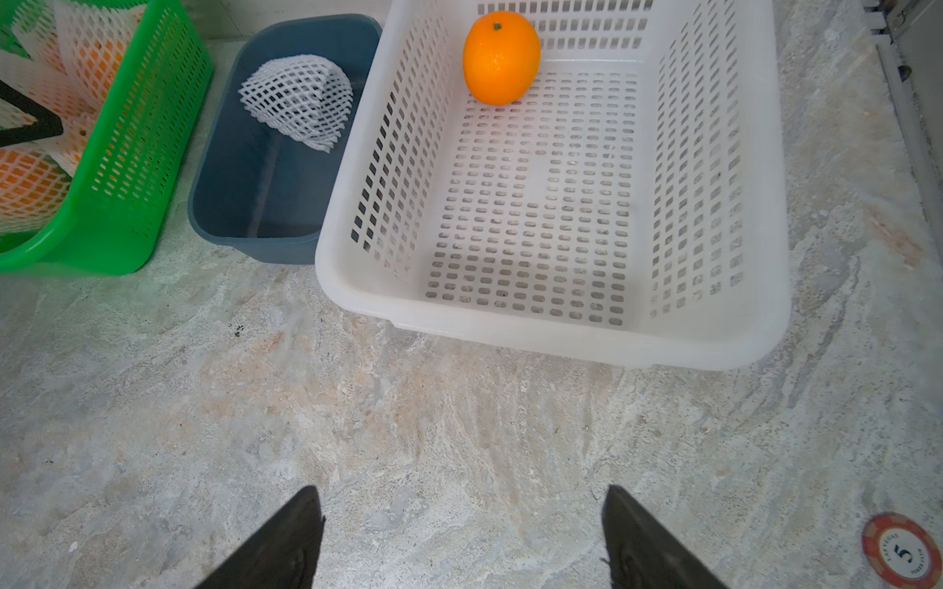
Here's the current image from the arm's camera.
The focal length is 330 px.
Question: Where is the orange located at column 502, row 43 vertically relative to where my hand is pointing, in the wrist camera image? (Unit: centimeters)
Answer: 15.7 cm up.

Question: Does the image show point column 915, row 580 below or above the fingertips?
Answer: Point column 915, row 580 appears below the fingertips in the image.

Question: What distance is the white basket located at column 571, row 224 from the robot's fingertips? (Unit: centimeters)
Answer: About 26.3 cm.

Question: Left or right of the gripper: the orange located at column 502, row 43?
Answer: I'm going with right.

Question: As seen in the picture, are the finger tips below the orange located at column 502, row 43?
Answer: Yes.

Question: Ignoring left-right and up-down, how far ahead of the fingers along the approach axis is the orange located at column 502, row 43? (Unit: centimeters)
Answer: Approximately 31.2 cm.

